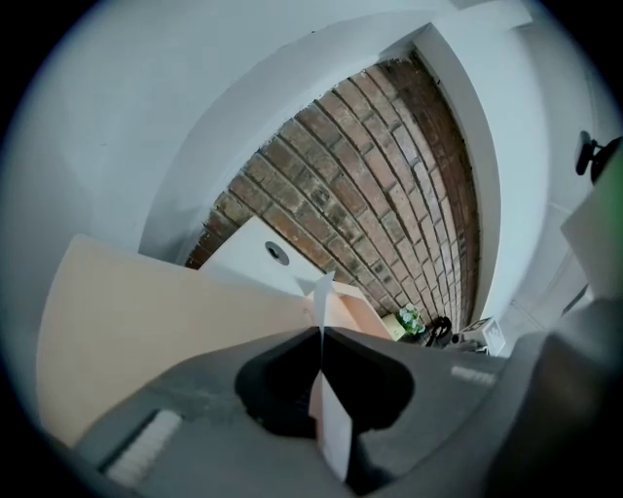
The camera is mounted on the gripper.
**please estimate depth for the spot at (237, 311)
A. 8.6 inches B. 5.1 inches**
B. 5.1 inches

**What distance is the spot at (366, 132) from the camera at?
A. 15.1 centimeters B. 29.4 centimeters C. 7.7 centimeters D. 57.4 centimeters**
B. 29.4 centimeters

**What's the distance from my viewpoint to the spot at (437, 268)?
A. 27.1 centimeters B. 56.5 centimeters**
B. 56.5 centimeters

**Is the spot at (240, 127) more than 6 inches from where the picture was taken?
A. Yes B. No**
A. Yes

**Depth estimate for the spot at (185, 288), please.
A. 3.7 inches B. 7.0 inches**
A. 3.7 inches

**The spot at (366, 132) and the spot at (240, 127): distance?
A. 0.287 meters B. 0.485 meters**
A. 0.287 meters

